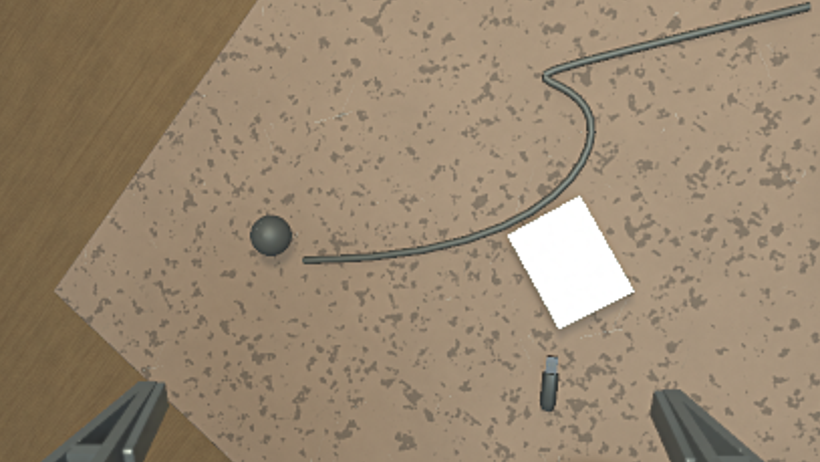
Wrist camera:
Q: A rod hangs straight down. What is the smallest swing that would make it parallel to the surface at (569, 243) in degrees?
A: 90
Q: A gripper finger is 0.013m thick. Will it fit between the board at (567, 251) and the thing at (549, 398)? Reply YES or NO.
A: YES
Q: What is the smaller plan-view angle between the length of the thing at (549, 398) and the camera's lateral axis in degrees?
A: 84
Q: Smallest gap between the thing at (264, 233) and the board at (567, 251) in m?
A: 0.167
